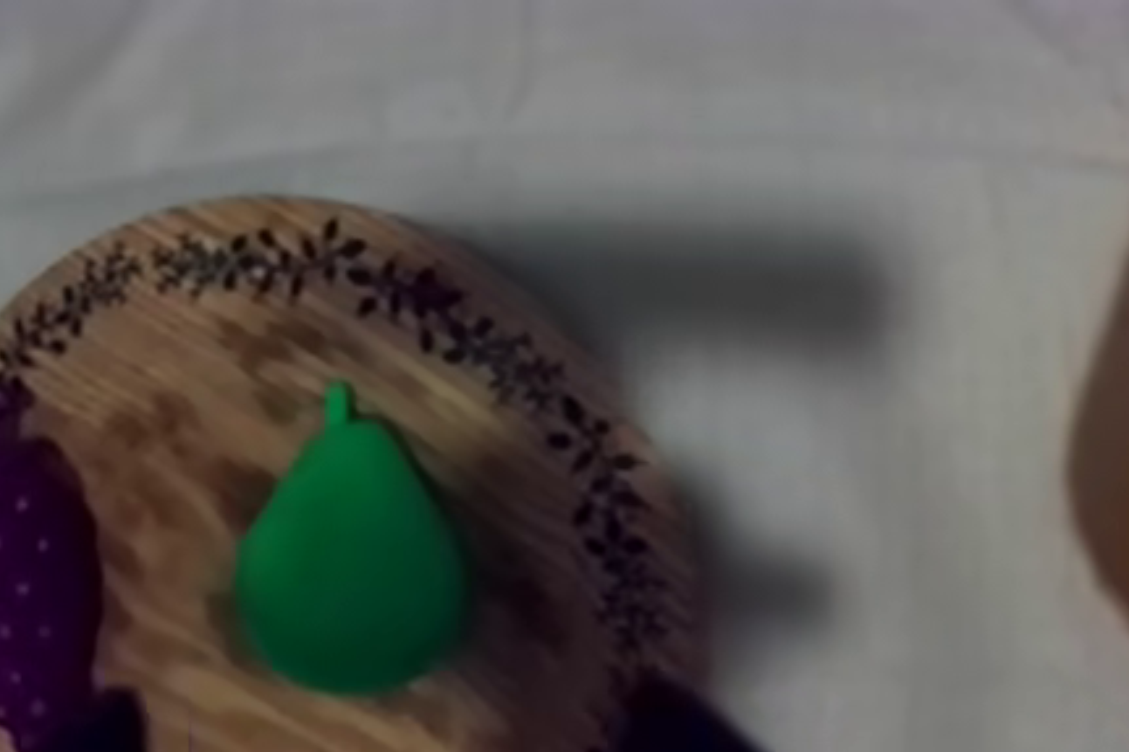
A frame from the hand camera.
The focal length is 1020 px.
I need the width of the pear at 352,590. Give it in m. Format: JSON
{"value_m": 0.063}
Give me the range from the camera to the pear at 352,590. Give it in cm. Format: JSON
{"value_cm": 27.2}
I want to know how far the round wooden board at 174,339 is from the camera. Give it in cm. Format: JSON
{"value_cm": 33.2}
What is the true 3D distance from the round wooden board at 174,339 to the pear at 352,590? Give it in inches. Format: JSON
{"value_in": 4.6}
